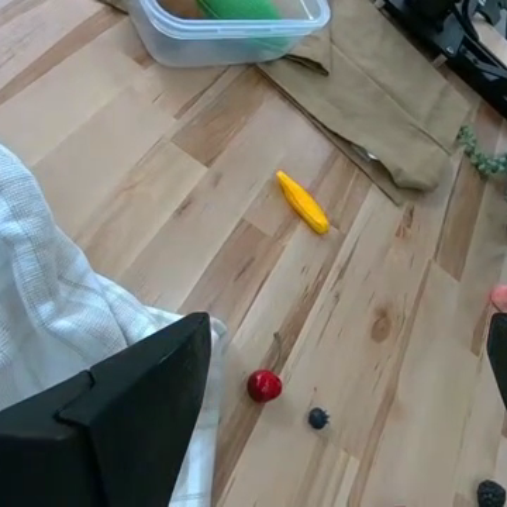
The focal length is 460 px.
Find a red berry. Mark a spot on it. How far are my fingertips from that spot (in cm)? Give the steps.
Where the fingertips would meet: pixel (360, 337), depth ≈ 11.0 cm
Red berry: pixel (264, 382), depth ≈ 31.1 cm
Forward = object depth - fingertip depth = 31.1 - 11.0 = 20.1 cm
Right of the fingertips ≈ -4.7 cm
Down from the fingertips ≈ 6.6 cm
Straight-line distance = √(forward² + right² + down²) = √(20.1² + (-4.7)² + 6.6²) = 21.7 cm
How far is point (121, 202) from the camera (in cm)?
32.8
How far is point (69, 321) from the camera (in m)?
0.238
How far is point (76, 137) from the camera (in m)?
0.329
